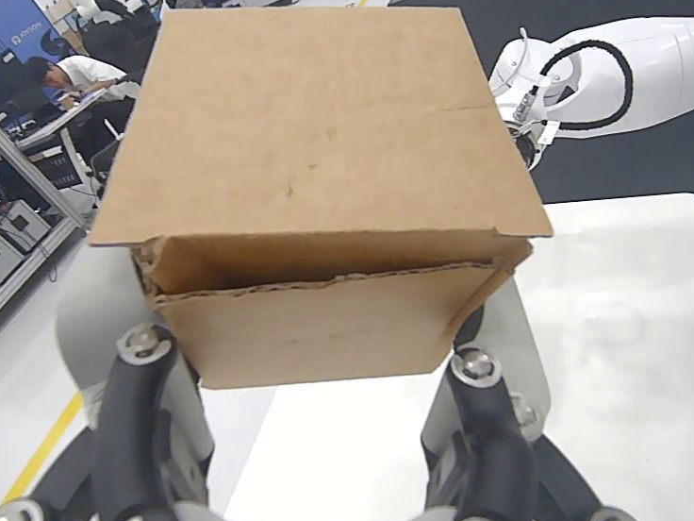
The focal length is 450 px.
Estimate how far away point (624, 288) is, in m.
0.59
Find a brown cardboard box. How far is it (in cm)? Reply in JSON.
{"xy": [311, 125], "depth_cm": 9.4}
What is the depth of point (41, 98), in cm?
274.8
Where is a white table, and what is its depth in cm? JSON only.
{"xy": [631, 364], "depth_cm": 51.9}
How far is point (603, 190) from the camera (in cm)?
130.3
